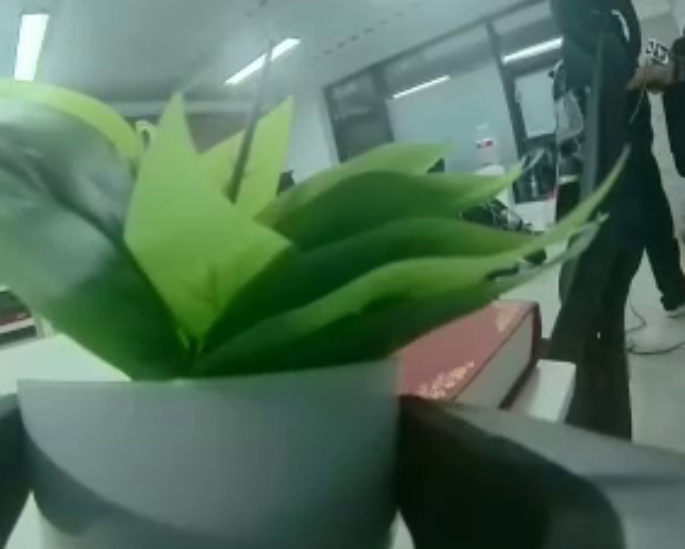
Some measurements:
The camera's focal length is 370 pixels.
What's the camera's distance to the surface at (487,163)? Reply in plain English.
The camera is separated from the surface at (487,163) by 3.90 meters.
Pick the nearer of the surface at (205,78) and the surface at (251,1). Reply in plain English.
Between the surface at (205,78) and the surface at (251,1), the one that comes first in depth is the surface at (251,1).
How far into the scene is the surface at (406,59), counting from the camera? Reply in plain English.
The surface at (406,59) has a depth from the camera of 4.35 meters.
Which sits in front relative to the camera, the surface at (382,112) or the surface at (149,6)? Reply in plain English.
Of the two, the surface at (382,112) and the surface at (149,6), the one nearest the camera is the surface at (149,6).
I'd like the distance from the camera to the surface at (86,20). Reply in plain English.
From where the picture was taken, the surface at (86,20) is about 2.11 meters away.
How far apart, point to point, are the surface at (382,112) and the surface at (251,1)? Reply in plain English.
Measured point to point, the surface at (382,112) and the surface at (251,1) are 2.31 meters apart.
Between the surface at (149,6) and the surface at (406,59), what's the distance? Reply in plain English.
The 3D distance between the surface at (149,6) and the surface at (406,59) comes to 3.20 meters.
